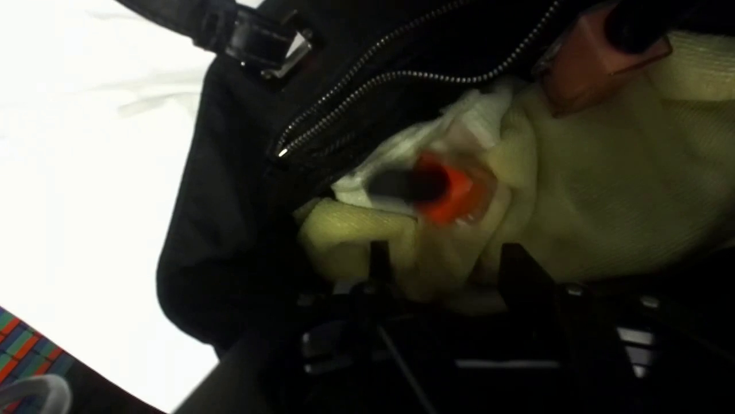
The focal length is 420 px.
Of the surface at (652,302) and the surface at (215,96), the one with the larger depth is the surface at (215,96).
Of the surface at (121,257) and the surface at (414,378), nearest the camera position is the surface at (414,378).
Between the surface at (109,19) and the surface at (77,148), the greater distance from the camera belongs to the surface at (77,148).
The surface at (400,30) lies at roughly 157 mm from the camera.
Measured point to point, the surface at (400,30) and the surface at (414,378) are 124 mm apart.
